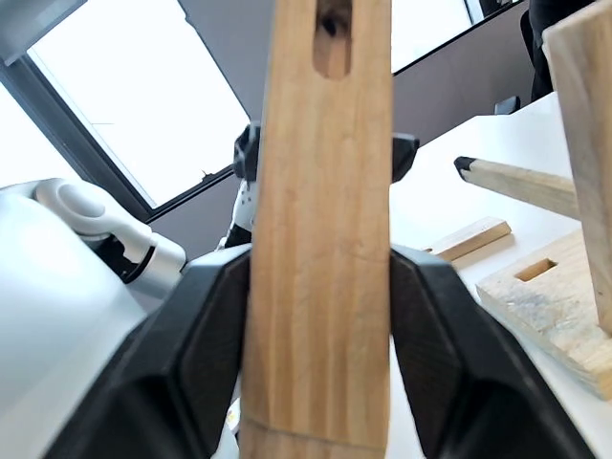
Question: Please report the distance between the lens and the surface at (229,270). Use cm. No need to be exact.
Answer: Approximately 7 cm.

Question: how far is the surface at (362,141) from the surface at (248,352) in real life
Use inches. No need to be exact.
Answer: It comes to 3 in.

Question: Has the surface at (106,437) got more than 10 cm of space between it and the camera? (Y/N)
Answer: N

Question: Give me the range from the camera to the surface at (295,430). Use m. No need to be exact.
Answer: The camera is 0.08 m from the surface at (295,430).

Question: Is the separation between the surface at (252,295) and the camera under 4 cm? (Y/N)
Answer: N

